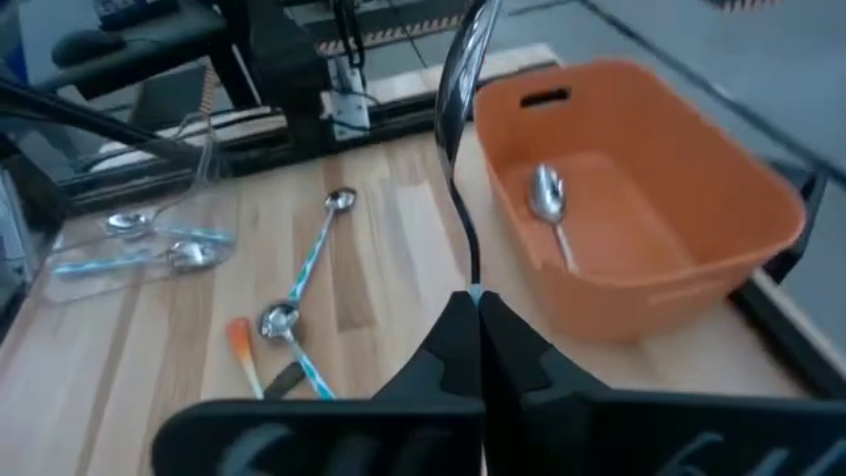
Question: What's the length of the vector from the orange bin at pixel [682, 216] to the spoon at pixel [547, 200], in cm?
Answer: My estimate is 13.0 cm.

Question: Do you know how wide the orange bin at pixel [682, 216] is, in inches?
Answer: Something like 7.5 in.

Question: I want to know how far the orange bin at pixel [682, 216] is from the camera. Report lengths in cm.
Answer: The depth is 41.0 cm.

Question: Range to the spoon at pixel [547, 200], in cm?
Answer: Its depth is about 46.8 cm.

